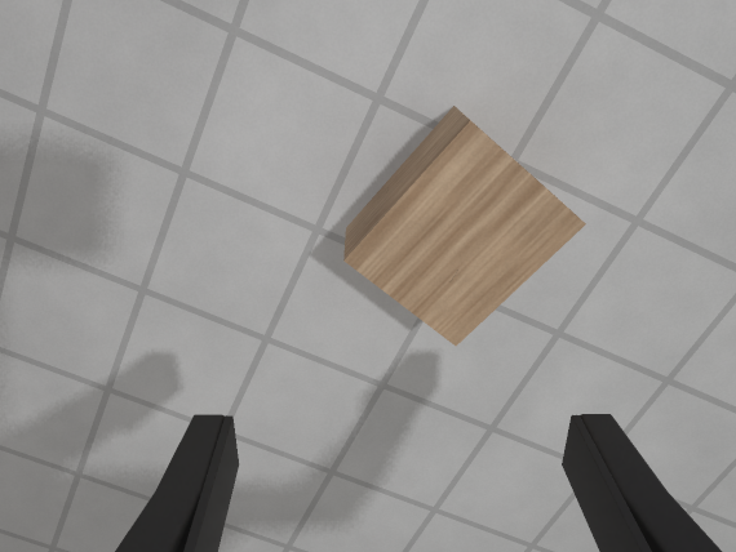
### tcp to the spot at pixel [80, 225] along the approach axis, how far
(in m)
approx. 0.076 m

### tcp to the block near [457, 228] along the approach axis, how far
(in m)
approx. 0.047 m

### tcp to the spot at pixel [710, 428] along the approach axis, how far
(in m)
approx. 0.071 m

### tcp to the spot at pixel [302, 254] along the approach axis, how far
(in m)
approx. 0.075 m

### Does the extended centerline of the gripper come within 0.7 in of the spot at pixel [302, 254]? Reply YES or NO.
NO

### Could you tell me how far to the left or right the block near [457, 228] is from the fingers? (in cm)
1.9 cm right

